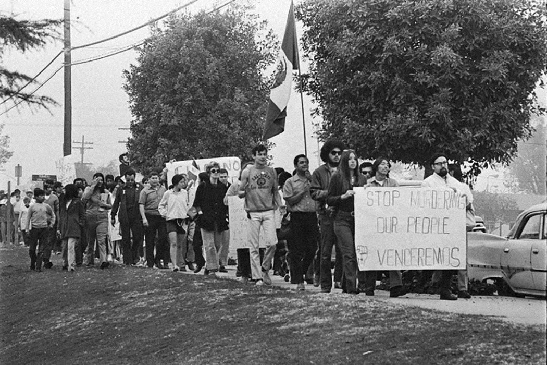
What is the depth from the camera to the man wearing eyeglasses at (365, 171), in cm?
1307.8
